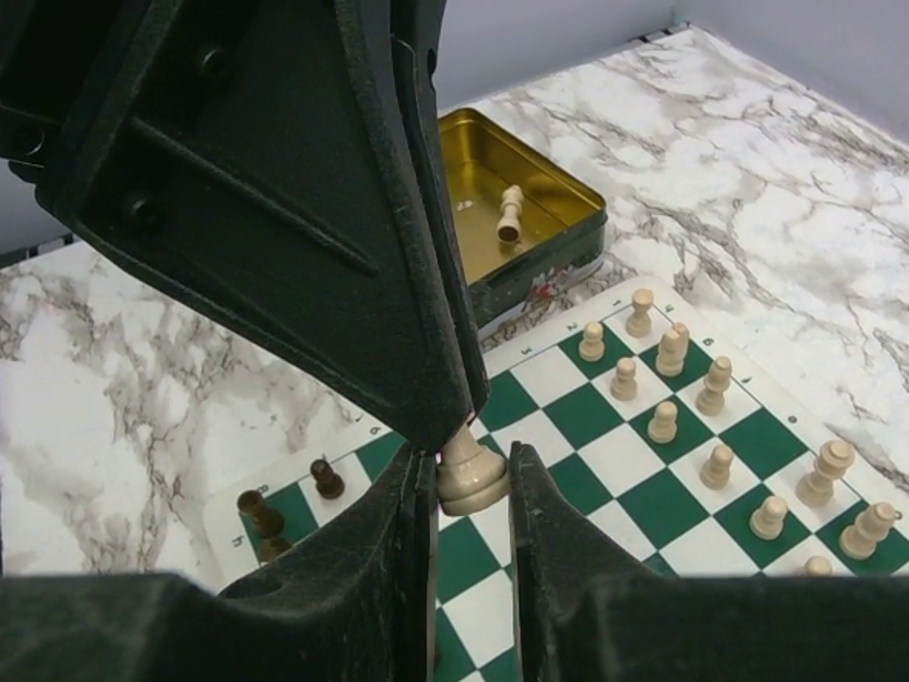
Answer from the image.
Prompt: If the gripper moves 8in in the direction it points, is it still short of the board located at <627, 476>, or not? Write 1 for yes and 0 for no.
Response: 0

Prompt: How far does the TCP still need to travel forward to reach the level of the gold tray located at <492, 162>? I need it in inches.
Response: 15.9in

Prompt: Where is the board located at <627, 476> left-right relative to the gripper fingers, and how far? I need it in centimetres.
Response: right by 7.9cm

